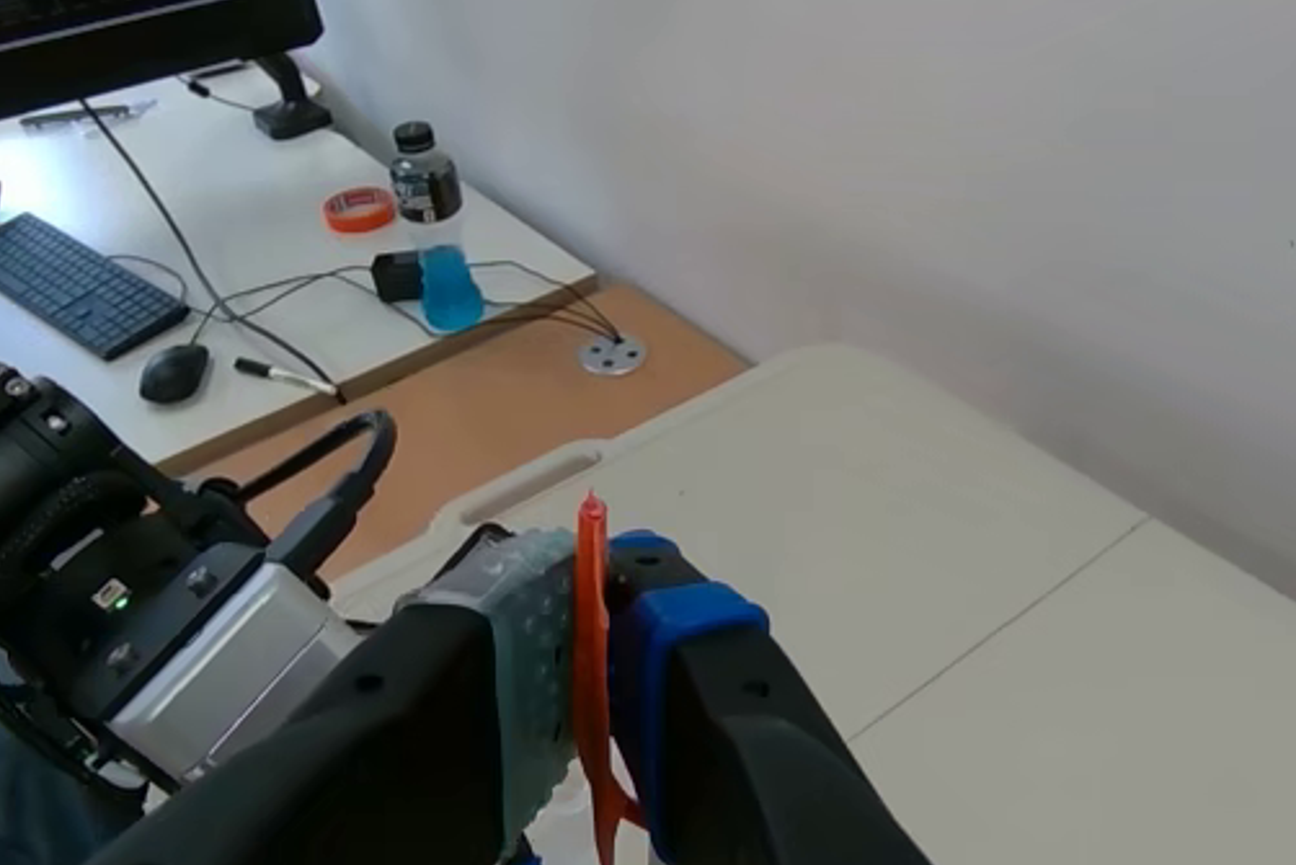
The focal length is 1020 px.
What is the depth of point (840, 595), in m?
0.57
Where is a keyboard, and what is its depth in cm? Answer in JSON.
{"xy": [99, 305], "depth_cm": 120.5}
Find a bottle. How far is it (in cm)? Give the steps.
Position in the image: (427, 176)
Edges: (411, 122), (461, 330)
Span in pixels = √((461 - 411)² + (330 - 122)²) = 214 px
True span ≈ 23.1 cm
Distance = focal length × true span / span in pixels = 1020 × 23.1 / 214 = 110.1 cm
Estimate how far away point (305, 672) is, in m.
0.20
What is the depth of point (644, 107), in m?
1.04
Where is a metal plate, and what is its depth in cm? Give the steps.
Position in the image: (605, 357)
Edges: (579, 356), (646, 356)
Span in pixels = 646 - 579 = 67 px
True span ≈ 7.5 cm
Distance = focal length × true span / span in pixels = 1020 × 7.5 / 67 = 114.2 cm
